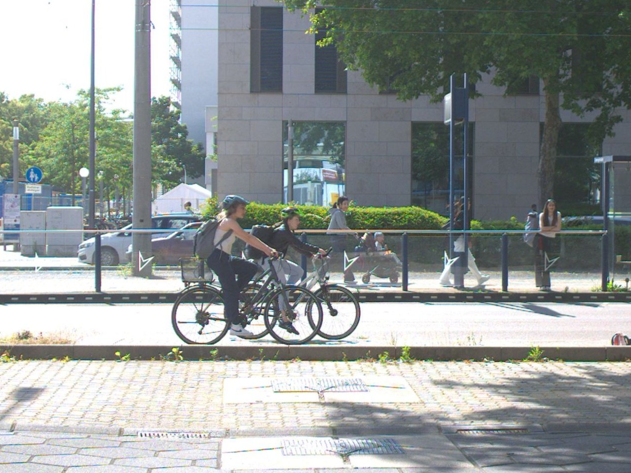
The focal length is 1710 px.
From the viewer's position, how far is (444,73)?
54.0 m

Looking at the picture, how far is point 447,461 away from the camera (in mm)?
10633

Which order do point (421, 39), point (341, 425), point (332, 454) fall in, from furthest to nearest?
point (421, 39) → point (341, 425) → point (332, 454)

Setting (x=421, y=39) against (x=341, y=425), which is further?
(x=421, y=39)

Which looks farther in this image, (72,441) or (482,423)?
(482,423)

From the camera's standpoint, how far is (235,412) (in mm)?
13042

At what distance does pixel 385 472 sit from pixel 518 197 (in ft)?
186

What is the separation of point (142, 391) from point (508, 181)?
53451 millimetres

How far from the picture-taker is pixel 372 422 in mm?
12532

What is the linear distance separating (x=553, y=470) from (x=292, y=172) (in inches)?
2215

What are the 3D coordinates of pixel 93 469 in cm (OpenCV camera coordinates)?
(-133, 138, 1026)

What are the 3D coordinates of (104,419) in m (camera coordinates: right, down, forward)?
(-1.55, 1.33, 12.62)

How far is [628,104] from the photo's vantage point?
182ft

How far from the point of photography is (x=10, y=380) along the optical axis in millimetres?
14500

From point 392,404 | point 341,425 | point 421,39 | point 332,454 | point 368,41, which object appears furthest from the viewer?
point 368,41

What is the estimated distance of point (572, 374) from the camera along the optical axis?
15206 mm

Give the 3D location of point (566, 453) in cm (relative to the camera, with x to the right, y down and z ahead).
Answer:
(164, 141, 1118)

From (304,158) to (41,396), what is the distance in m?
48.3

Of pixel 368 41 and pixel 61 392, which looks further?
pixel 368 41

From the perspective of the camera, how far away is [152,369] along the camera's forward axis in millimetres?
15373

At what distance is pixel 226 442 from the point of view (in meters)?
12.0

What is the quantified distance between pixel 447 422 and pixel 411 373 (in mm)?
2693

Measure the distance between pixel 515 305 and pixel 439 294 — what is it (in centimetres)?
148
